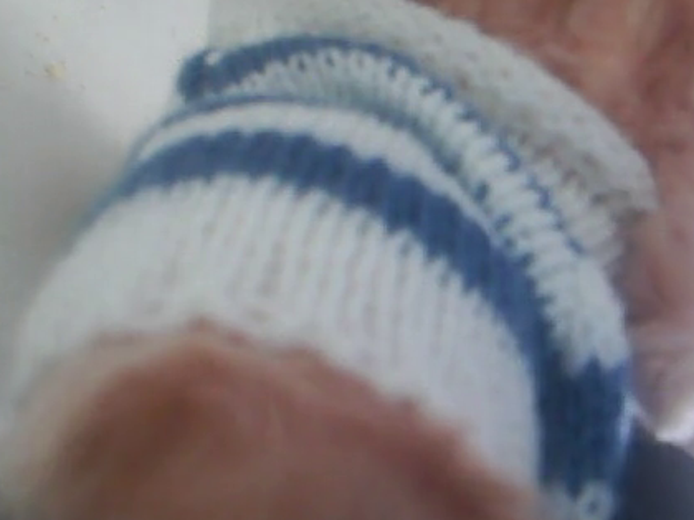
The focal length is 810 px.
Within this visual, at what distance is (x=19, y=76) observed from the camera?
0.962ft

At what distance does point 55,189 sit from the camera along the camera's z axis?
11.91 inches

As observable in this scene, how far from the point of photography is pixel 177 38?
39.6cm

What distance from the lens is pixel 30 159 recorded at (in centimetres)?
29.3

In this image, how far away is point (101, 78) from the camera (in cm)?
33.7

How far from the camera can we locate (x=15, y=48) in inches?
11.56

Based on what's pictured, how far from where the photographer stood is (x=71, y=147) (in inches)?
12.34
